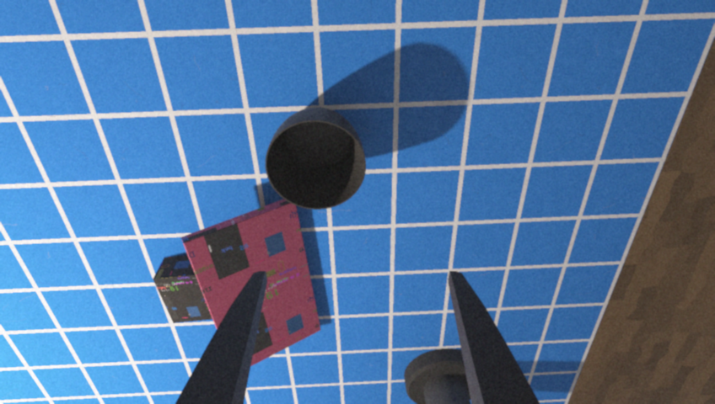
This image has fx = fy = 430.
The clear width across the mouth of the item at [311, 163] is 6.9 centimetres.
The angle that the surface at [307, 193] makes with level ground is 83°.
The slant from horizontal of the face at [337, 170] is 71°.
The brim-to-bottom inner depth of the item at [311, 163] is 4.9 centimetres.
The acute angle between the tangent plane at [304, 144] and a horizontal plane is 0°.
